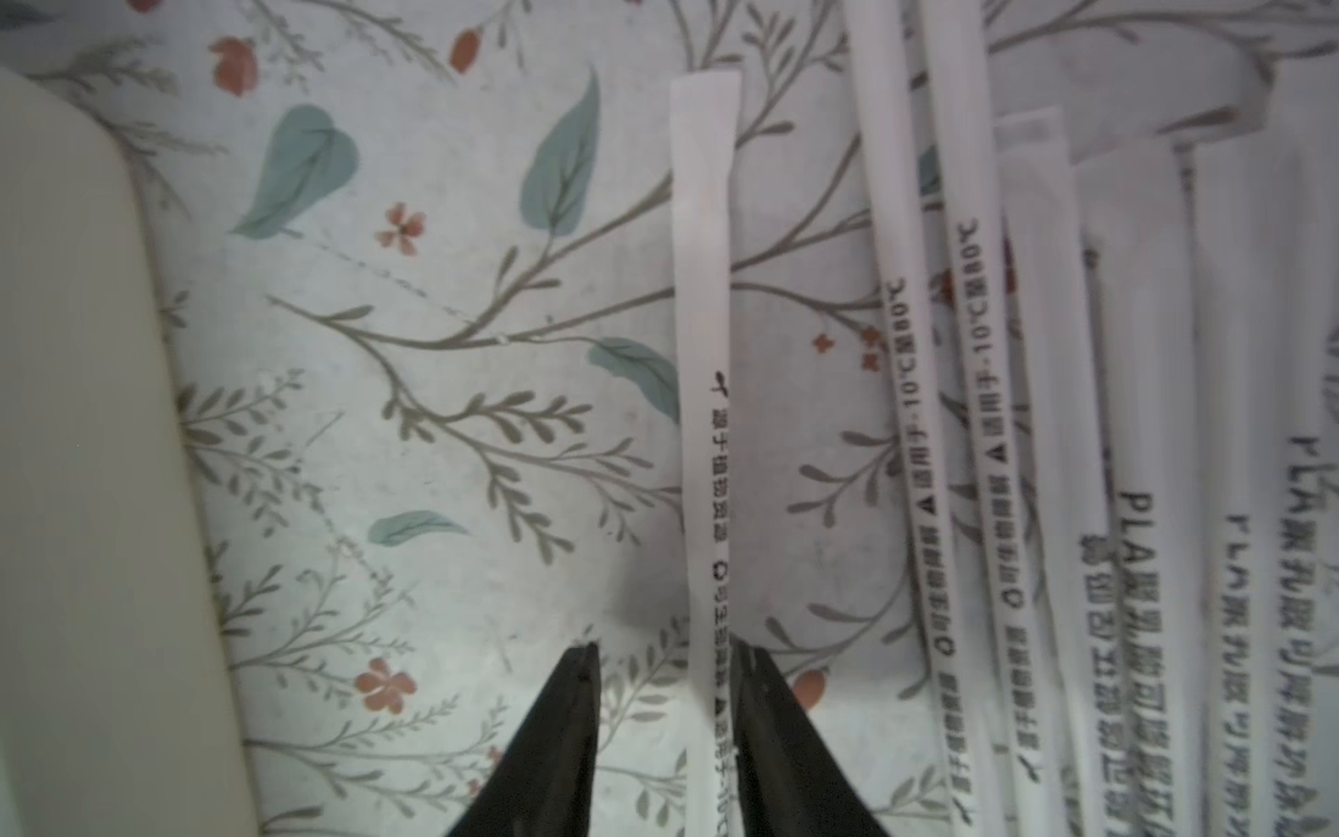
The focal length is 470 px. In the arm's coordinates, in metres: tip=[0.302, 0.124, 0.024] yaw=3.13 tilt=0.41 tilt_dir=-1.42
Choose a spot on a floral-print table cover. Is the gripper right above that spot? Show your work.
Floral-print table cover: at (420, 329)
Spot straight below the gripper: (670, 639)
Offset right in the image: about -0.057 m
Offset up in the image: about 0.066 m
Image right, in the arm's axes = (cos(yaw), sin(yaw)) = (cos(3.13), sin(3.13)) = (-1.000, 0.012)
Image up, in the arm's axes = (-sin(yaw), cos(yaw)) = (-0.012, -1.000)
Move = offset right * image right + offset up * image up = -0.057 * (-1.000, 0.012) + 0.066 * (-0.012, -1.000) = (0.056, -0.067) m
Target = tip + move = (0.302, 0.124) + (0.056, -0.067) = (0.358, 0.057) m
Distance to move = sqrt(0.056^2 + (-0.067)^2) = 0.087 m
Lined up (within 0.02 m)? 0.087 >= 0.02, so no
